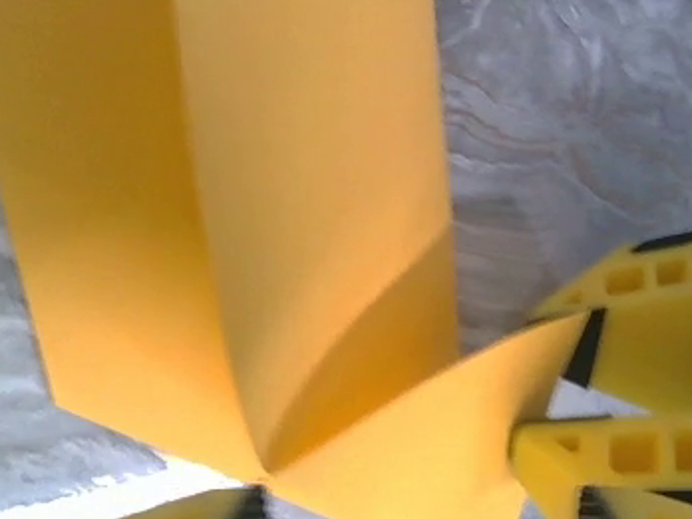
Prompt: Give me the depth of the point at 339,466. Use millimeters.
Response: approx. 133 mm

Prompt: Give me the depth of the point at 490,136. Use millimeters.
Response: approx. 194 mm

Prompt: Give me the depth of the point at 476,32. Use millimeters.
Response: approx. 185 mm

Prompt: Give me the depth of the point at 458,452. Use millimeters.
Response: approx. 162 mm

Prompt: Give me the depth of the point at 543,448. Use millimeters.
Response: approx. 165 mm

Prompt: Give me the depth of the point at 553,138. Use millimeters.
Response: approx. 208 mm

